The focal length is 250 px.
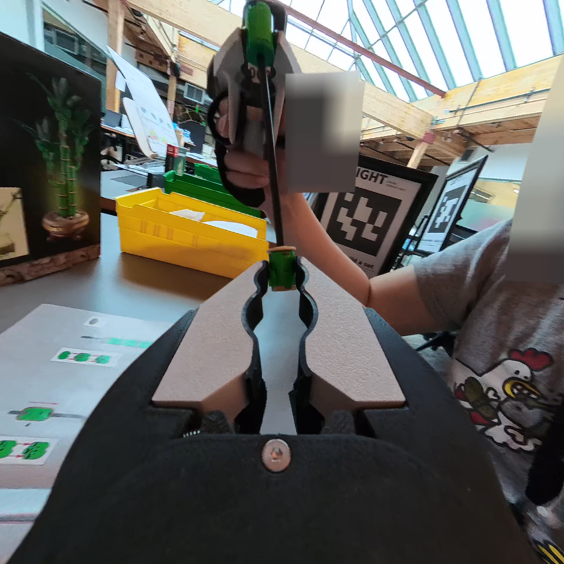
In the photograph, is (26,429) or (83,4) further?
(83,4)

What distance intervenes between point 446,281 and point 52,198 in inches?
21.57

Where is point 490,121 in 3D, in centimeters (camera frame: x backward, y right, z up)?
(-462.8, 393.6, 302.1)

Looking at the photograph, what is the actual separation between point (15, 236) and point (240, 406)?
39.5cm

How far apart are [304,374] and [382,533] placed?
36 millimetres

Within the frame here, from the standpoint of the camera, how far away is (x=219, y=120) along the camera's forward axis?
213 mm

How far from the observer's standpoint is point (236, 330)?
0.09 metres

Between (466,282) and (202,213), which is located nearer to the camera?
(466,282)

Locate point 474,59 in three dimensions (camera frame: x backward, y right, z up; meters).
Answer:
(-4.891, 3.836, 4.403)

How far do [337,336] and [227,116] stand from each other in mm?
213

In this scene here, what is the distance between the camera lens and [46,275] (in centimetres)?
35.2

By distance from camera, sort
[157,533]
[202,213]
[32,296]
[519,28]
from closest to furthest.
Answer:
[157,533]
[32,296]
[202,213]
[519,28]

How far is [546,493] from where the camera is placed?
0.733 feet

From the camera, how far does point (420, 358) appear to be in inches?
2.94

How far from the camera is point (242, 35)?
14.5cm

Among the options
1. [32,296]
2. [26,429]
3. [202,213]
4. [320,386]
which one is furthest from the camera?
[202,213]

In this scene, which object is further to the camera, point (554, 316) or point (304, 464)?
point (554, 316)

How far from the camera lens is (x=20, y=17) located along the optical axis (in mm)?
4292

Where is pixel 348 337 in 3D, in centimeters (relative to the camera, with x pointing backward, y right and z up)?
(-8.2, 2.2, -1.9)

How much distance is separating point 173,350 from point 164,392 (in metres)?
0.01

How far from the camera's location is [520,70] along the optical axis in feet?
14.19

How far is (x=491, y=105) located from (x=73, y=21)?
8316mm

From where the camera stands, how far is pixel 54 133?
1.002ft
